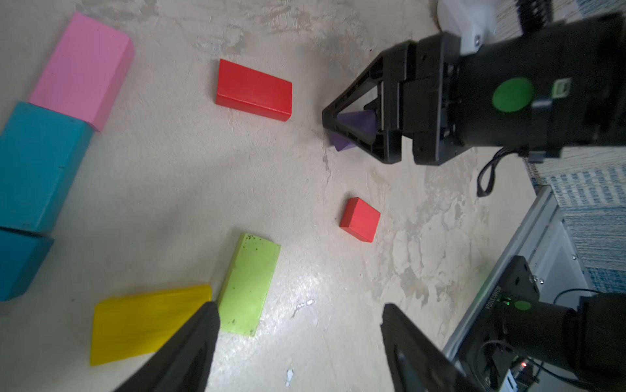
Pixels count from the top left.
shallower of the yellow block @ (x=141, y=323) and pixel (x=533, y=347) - the yellow block @ (x=141, y=323)
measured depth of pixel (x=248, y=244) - 15.5cm
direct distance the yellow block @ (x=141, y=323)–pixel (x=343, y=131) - 19.0cm
